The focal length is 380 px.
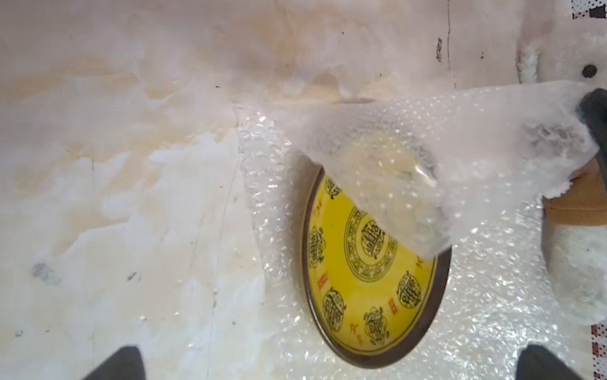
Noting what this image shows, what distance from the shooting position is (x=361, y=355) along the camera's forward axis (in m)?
0.254

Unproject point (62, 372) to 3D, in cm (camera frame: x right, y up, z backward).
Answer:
(-9.5, -6.7, -16.7)

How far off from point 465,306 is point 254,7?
0.962 ft

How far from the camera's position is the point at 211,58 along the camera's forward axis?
20.3 cm

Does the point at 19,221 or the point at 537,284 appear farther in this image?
the point at 537,284

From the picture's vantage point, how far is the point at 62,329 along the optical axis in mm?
166

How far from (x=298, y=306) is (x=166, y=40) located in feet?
0.514

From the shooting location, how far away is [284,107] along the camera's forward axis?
9.06 inches

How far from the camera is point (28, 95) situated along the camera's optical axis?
157 millimetres

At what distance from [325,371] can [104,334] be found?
132 millimetres

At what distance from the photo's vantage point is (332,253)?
0.833 ft

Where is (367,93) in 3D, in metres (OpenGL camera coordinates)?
(0.048, 0.068, -0.276)

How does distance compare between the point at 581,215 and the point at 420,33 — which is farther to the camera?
the point at 581,215

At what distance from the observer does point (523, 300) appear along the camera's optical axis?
16.40 inches

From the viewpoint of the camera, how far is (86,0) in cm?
16.8

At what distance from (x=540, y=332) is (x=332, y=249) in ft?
1.106

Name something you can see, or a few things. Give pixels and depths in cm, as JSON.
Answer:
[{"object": "yellow black-rimmed round plate", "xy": [368, 287], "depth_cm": 27.3}]
